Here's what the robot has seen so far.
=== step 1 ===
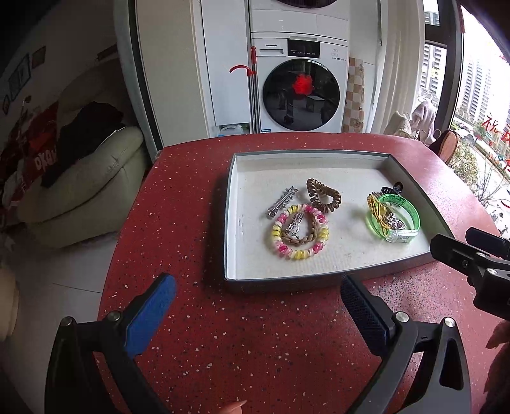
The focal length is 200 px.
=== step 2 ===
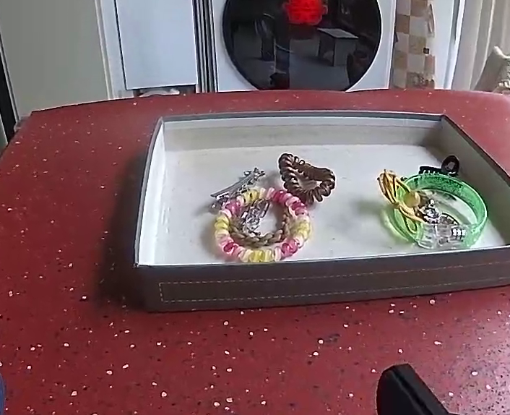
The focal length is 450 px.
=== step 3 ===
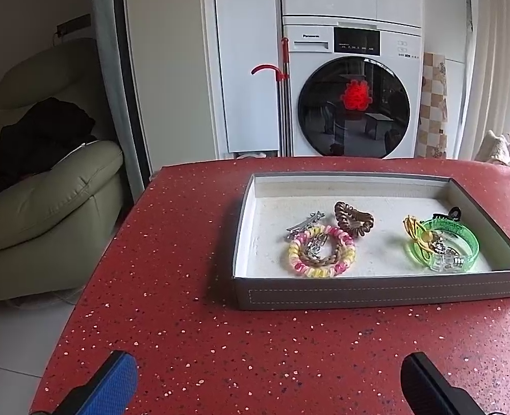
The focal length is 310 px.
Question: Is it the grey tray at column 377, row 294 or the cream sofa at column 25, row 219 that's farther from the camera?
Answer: cream sofa

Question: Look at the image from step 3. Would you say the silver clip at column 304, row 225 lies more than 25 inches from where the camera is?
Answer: no

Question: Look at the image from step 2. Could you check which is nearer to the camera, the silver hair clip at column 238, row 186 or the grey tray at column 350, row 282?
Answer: grey tray

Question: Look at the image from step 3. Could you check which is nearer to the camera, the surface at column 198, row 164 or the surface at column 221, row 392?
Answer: surface at column 221, row 392

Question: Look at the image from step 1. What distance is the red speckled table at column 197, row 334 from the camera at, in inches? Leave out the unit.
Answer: 6.1

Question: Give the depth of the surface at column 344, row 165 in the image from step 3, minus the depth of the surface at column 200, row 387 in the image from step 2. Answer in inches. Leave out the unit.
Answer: 12.7

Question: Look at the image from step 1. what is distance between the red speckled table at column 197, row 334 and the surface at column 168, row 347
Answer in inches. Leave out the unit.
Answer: 1.4

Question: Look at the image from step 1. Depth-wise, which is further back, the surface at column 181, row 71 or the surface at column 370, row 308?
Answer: surface at column 181, row 71

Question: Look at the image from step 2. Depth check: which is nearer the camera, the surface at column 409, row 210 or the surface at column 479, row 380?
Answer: surface at column 479, row 380

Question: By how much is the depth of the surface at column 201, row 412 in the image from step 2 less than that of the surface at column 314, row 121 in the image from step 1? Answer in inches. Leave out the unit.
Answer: 37.3

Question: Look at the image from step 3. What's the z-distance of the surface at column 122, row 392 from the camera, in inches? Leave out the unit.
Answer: 3.4

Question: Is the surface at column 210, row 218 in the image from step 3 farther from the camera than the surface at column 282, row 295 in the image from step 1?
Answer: yes

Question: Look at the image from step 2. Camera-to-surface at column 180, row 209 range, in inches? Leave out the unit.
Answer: 13.2

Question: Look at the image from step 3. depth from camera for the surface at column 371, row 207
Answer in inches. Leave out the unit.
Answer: 15.2

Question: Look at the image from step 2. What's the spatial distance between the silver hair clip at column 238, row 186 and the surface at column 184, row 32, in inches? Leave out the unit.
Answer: 41.9

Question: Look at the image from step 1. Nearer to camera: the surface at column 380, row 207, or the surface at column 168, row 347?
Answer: surface at column 168, row 347

